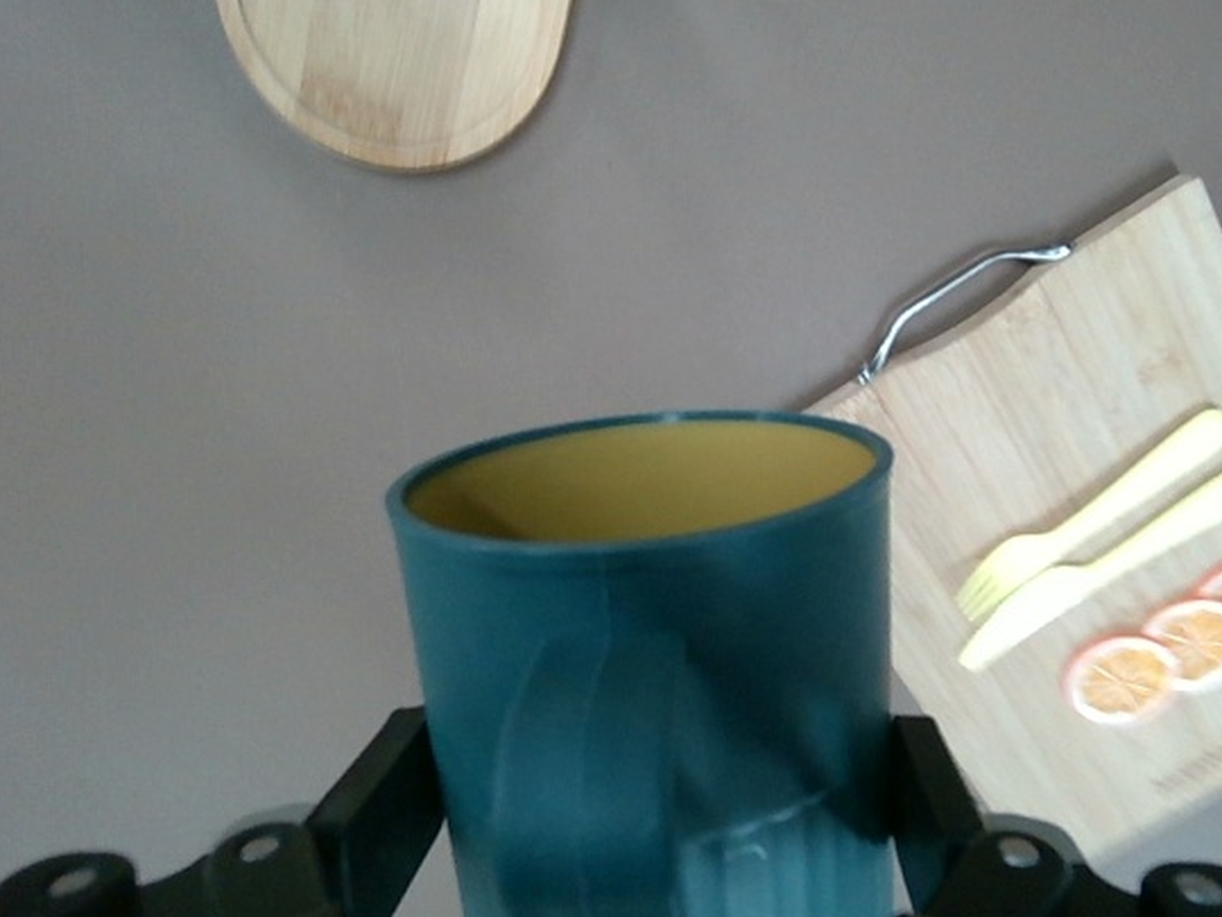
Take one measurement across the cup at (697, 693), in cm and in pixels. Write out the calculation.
True size ~ 7.1 cm
Opposite edges: (427, 695), (889, 693)
Size in pixels = sqrt((889 - 427)**2 + (695 - 693)**2) = 462 px
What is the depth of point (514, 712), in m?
0.106
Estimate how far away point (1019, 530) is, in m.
0.440
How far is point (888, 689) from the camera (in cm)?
14.4
